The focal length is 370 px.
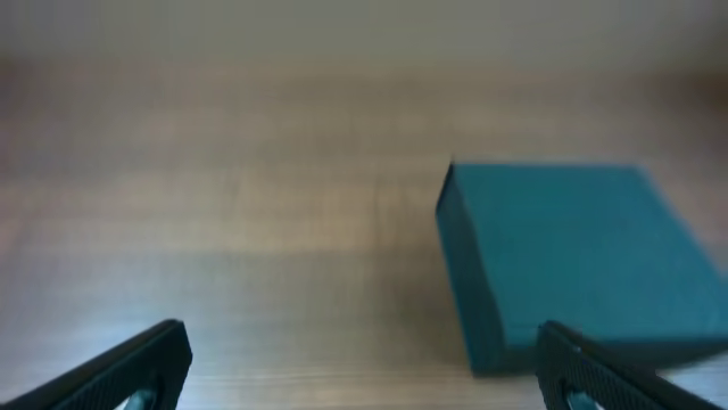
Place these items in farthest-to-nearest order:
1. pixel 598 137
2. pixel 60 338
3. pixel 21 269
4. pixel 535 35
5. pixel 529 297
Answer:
1. pixel 535 35
2. pixel 598 137
3. pixel 21 269
4. pixel 60 338
5. pixel 529 297

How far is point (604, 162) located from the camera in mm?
513

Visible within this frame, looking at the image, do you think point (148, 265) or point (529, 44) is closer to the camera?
point (148, 265)

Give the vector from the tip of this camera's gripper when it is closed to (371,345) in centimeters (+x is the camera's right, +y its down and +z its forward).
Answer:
(0.7, 8.9, 22.7)

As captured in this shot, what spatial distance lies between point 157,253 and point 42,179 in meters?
0.191

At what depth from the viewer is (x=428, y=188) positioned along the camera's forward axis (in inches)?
17.91

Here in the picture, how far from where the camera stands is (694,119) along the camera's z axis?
602mm

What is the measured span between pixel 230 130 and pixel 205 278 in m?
0.230

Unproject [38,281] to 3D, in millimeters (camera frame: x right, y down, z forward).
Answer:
(-304, 71, 340)

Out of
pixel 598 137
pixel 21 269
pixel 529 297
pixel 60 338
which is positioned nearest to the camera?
pixel 529 297

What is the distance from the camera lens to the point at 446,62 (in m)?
0.652

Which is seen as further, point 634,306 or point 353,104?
point 353,104

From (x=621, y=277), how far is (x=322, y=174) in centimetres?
32.0

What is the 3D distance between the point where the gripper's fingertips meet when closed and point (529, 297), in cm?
21.8

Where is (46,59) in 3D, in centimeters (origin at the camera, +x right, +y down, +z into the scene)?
(-51.0, -23.4, 58.6)

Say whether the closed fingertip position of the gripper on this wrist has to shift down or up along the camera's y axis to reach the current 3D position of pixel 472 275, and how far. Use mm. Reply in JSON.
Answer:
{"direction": "down", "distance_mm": 25}

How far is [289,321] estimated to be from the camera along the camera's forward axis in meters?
0.331

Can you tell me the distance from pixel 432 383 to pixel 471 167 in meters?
0.198

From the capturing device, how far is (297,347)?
1.039ft

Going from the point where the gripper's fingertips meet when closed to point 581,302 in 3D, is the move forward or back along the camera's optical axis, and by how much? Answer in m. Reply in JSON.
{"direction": "forward", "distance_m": 0.177}

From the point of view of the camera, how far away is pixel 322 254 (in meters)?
0.382

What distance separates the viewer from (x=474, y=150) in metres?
0.508

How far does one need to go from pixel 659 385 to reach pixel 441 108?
21.41 inches

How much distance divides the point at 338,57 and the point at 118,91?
1.124 ft

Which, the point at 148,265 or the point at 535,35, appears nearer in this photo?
the point at 148,265

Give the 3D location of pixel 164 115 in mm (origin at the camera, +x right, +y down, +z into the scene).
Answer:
(-280, -126, 513)

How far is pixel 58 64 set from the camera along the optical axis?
581 millimetres
